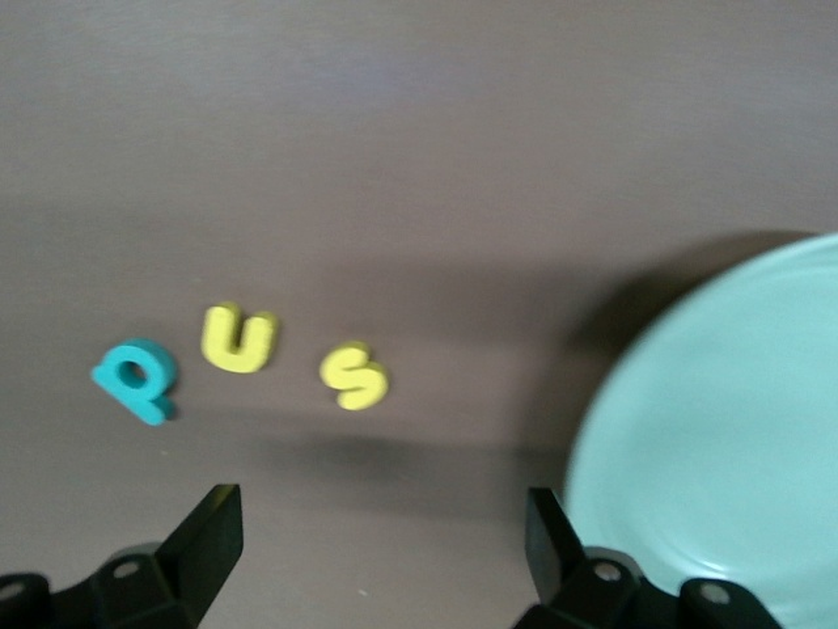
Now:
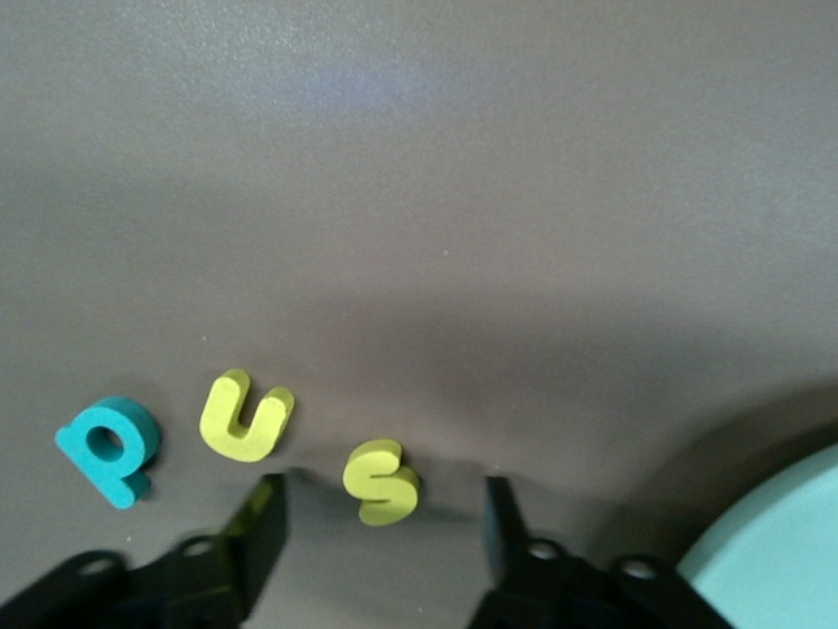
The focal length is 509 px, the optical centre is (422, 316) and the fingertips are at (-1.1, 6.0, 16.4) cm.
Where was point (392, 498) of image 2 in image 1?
[365, 386]
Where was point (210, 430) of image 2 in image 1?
[214, 352]
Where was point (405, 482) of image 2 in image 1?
[375, 372]
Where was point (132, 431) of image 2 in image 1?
[152, 362]
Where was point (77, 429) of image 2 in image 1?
[108, 365]
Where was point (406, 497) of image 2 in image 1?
[378, 384]
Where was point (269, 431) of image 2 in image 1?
[262, 346]
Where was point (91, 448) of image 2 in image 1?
[121, 379]
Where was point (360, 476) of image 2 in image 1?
[335, 370]
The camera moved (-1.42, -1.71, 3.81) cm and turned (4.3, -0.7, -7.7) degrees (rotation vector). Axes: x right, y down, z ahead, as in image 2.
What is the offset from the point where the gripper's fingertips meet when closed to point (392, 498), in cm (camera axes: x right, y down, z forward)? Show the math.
In image 1: (365, 386)
Lens distortion: small
Without the rotation = (365, 386) rotated by (-4.3, 0.7, 7.7) degrees = (359, 417)
Parallax in y = 417 - 498 = -81 px
Pixels from centre = 417 - 316 = 101 px
Depth = (focal length * move down - pixels from centre * move ahead) / parallax = (509 * (-1.71) - 101 * 3.81) / (-81) = (-870.39 - 384.81) / (-81) = -1255.2 / (-81) = 15.5 cm
Right of the camera = (x - centre x) * depth / focal length = (392 - 422) * 15.5 / 509 = -0.9 cm
Down from the camera = (y - centre y) * depth / focal length = (498 - 316) * 15.5 / 509 = 5.5 cm
From the fingertips = (right, down, depth) - fingertips = (-0.9, 5.5, 15.5) - (-1.1, 6.0, 16.4) = (0.2, -0.5, -0.9) cm
If I closed now, would that point be between the fingertips? yes
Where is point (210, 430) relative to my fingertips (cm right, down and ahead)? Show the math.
In image 1: (214, 352)
Lens distortion: small
Without the rotation = (214, 352) rotated by (-4.3, 0.7, 7.7) degrees = (214, 362)
Parallax in y = 362 - 430 = -68 px
Pixels from centre = 362 - 316 = 46 px
Depth = (focal length * move down - pixels from centre * move ahead) / parallax = (509 * (-1.71) - 46 * 3.81) / (-68) = (-870.39 - 175.26) / (-68) = -1045.65 / (-68) = 15.4 cm
Right of the camera = (x - centre x) * depth / focal length = (210 - 422) * 15.4 / 509 = -6.4 cm
Down from the camera = (y - centre y) * depth / focal length = (430 - 316) * 15.4 / 509 = 3.4 cm
From the fingertips = (right, down, depth) - fingertips = (-6.4, 3.4, 15.4) - (-1.1, 6.0, 16.4) = (-5.3, -2.6, -1.0) cm
If I closed now, would that point be between the fingertips? no
